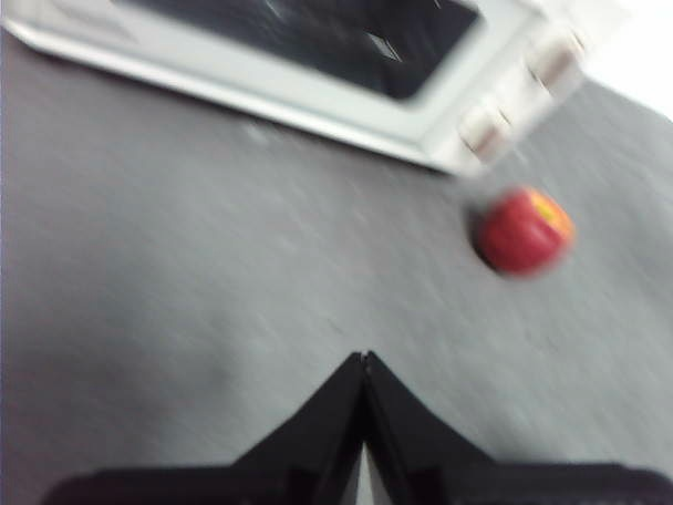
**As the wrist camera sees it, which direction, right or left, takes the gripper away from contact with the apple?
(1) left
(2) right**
(1)

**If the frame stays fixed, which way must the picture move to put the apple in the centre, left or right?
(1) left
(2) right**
(1)

